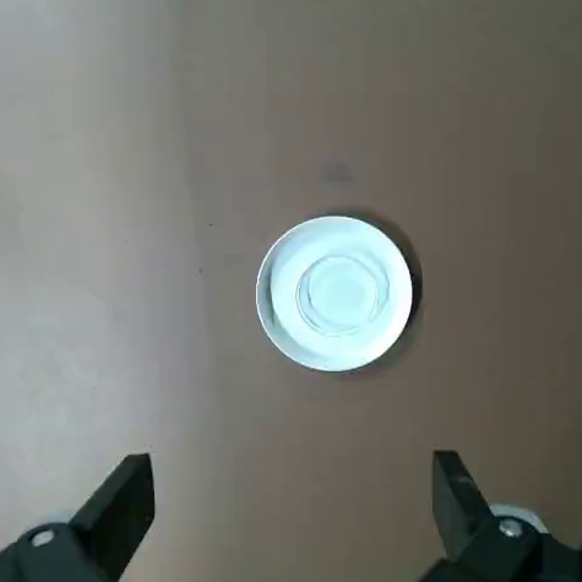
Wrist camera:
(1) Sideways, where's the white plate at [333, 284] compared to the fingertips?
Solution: right 2.0cm
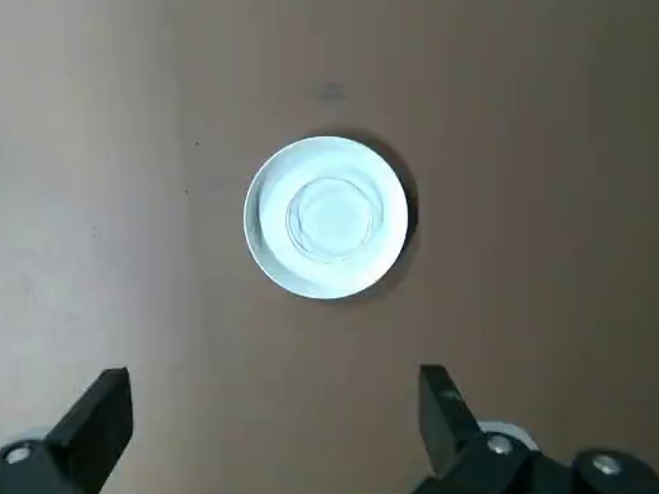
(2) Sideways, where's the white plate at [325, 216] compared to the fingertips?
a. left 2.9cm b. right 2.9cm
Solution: b
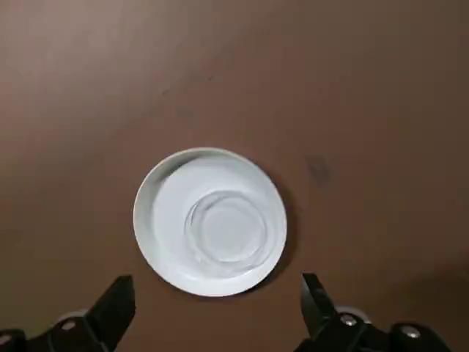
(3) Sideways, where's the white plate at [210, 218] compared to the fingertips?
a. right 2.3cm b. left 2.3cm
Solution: b
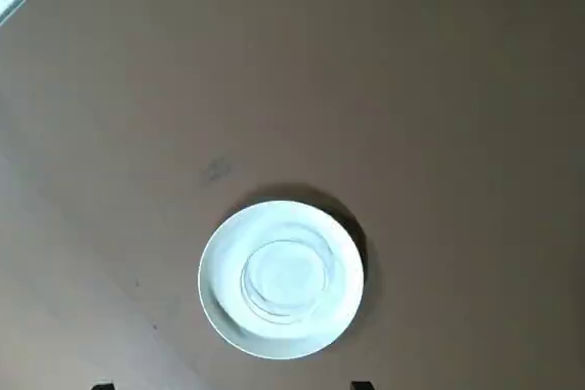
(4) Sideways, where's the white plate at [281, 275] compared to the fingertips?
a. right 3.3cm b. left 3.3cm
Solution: a
